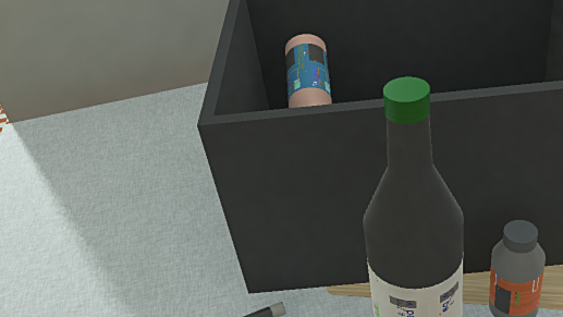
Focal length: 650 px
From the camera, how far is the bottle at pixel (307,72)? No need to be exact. ~0.73 meters
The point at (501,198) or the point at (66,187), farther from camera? The point at (66,187)
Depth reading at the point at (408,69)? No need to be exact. ~0.85 meters
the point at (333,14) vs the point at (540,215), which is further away The point at (333,14)
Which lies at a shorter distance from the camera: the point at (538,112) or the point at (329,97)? The point at (538,112)
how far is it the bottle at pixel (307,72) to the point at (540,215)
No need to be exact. ~0.29 meters
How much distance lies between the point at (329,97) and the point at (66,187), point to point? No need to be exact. ~0.40 meters
